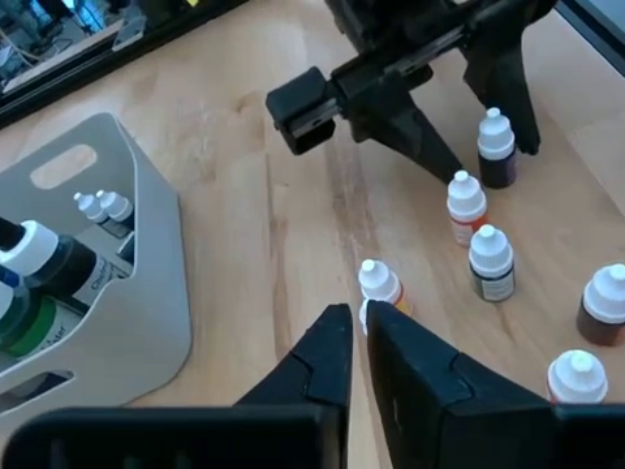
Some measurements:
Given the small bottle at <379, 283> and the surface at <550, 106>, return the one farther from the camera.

the surface at <550, 106>

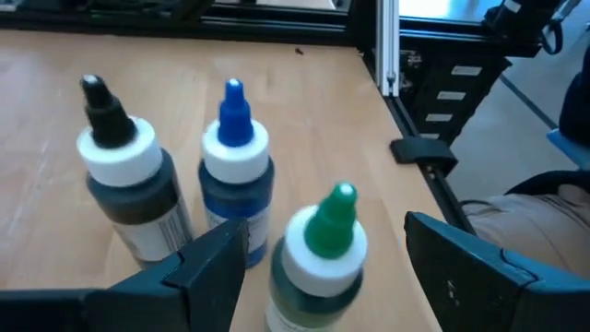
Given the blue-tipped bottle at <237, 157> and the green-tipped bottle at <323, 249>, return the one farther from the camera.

the blue-tipped bottle

